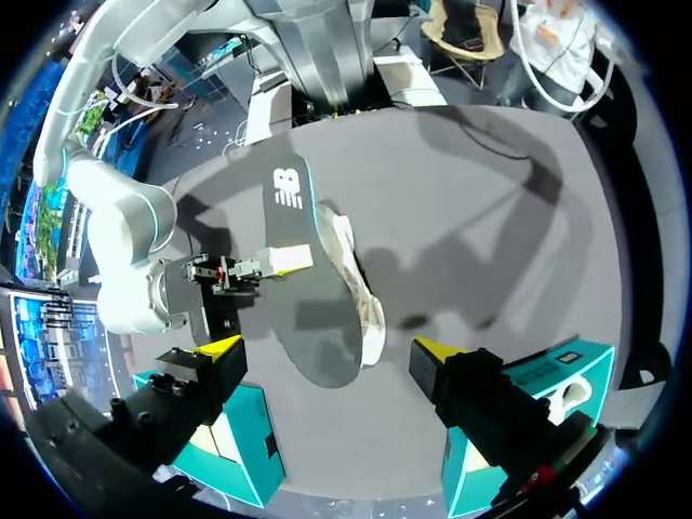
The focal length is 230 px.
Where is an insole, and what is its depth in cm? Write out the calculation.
Pixel: (314, 314)
Edge pixels: (265, 288), (333, 265)
Apparent size = √((333 − 265)² + (288 − 265)²) = 72 px
Actual size ≈ 7.5 cm
Distance from the camera = focal length × actual size / apparent size = 230 × 7.5 / 72 = 24.0 cm
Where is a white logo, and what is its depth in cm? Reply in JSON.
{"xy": [287, 184], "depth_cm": 24.5}
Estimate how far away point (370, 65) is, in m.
0.634
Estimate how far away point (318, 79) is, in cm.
61.7
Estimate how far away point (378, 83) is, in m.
0.749
